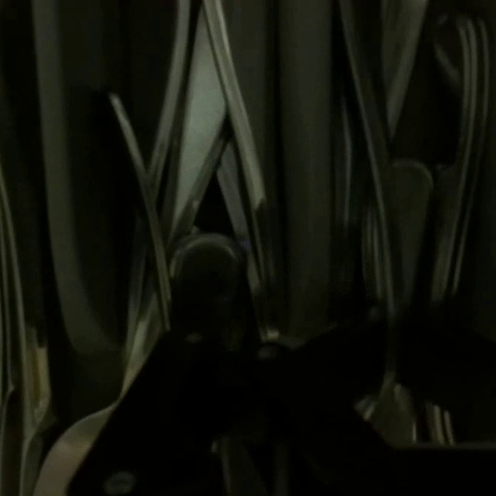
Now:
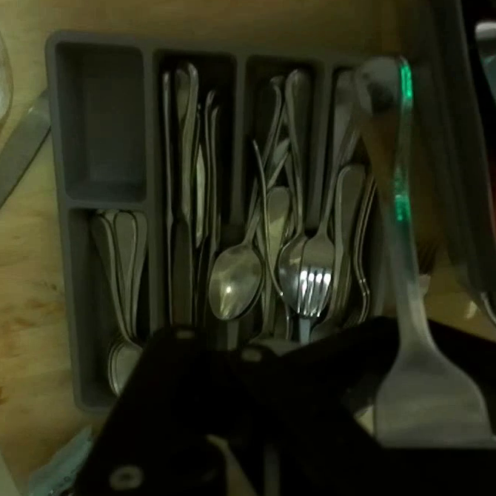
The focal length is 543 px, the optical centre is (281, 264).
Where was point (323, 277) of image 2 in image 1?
hidden
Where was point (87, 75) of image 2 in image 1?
out of view
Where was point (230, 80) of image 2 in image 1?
out of view
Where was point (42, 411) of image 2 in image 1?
out of view
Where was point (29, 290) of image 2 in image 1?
out of view
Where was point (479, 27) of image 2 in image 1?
out of view
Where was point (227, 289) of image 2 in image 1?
out of view
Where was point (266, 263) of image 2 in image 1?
hidden
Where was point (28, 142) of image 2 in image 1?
out of view
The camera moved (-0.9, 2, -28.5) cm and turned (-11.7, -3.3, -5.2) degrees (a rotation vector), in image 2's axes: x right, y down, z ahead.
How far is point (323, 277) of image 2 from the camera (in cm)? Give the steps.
Same point in image 1: hidden, so can't triangulate
Estimated depth ≈ 44.8 cm
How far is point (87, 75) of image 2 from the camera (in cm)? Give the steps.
Same point in image 1: out of view, so can't triangulate
Estimated depth ≈ 41.4 cm
